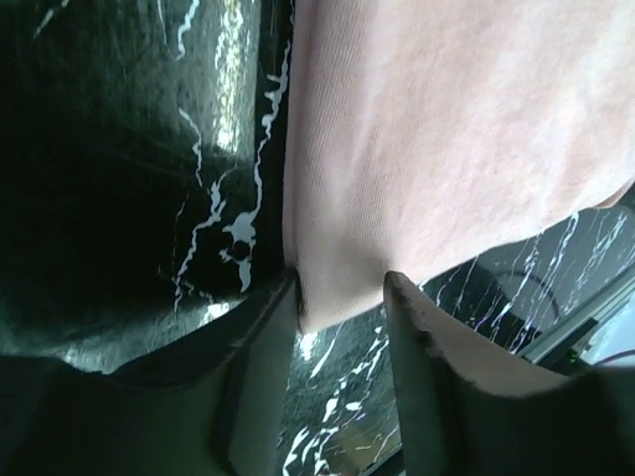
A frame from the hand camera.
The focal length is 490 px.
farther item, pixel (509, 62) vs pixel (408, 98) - Pixel (509, 62)
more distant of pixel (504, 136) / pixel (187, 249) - Pixel (504, 136)
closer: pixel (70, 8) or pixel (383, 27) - Pixel (70, 8)
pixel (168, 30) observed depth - 9.1cm
